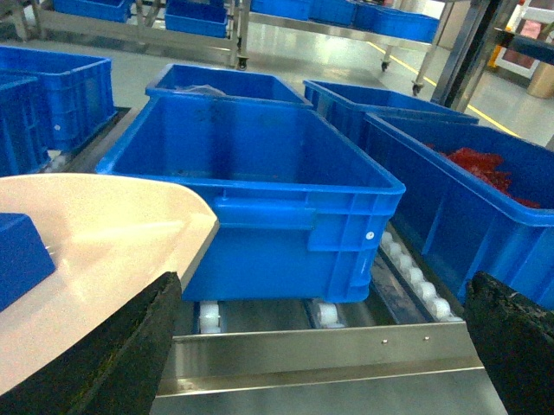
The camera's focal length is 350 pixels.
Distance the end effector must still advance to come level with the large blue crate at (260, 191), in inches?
That'd be 8.9 in.
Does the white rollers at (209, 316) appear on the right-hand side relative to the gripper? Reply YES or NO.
NO
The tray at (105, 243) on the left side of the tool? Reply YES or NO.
YES
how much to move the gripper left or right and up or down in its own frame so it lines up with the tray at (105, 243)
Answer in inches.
Move the gripper 6.0 in left and 3.4 in down.
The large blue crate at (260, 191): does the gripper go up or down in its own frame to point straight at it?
Move the gripper down.
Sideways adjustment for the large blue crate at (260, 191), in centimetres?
Should be 3.4 cm left.
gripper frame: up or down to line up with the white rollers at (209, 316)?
Move the gripper down.
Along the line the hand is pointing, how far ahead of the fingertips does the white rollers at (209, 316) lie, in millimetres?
210 mm in the pointing direction.
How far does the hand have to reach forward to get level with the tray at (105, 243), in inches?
Around 5.8 in to go.
